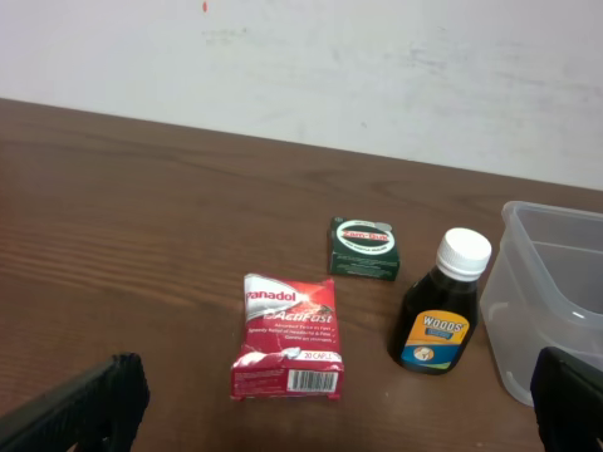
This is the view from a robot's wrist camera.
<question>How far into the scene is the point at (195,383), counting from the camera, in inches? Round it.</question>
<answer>Somewhere near 11in.</answer>
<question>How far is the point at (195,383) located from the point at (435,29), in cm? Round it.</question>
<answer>It comes to 48cm.</answer>
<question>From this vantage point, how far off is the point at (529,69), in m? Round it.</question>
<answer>Somewhere near 0.51m.</answer>
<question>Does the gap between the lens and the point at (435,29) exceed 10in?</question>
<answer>yep</answer>
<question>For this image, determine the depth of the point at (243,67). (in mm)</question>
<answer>Its depth is about 561mm.</answer>
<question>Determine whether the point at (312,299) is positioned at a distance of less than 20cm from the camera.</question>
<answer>nope</answer>
